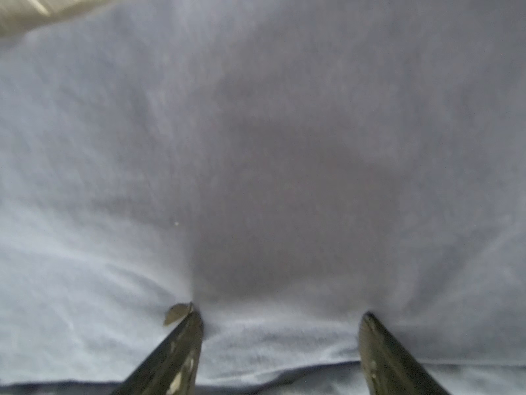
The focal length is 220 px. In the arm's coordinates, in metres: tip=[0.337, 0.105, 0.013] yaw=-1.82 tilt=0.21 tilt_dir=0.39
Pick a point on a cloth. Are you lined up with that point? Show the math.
Cloth: pixel (296, 165)
Spot straight below the gripper: (283, 316)
Offset right in the picture ≈ 0.005 m
Offset up in the picture ≈ 0.062 m
Picture right, in the arm's axes = (cos(yaw), sin(yaw)) = (cos(-1.82), sin(-1.82)) = (-0.247, -0.969)
Picture up, in the arm's axes = (-sin(yaw), cos(yaw)) = (0.969, -0.247)
Move = offset right × picture right + offset up × picture up = 0.005 × (-0.247, -0.969) + 0.062 × (0.969, -0.247) = (0.059, -0.020) m
Goal = tip + move = (0.337, 0.105) + (0.059, -0.020) = (0.396, 0.085) m
Length of the move = √(0.059² + (-0.020)²) = 0.062 m
Lined up (within 0.02 m)? 0.062 ≥ 0.02, so no
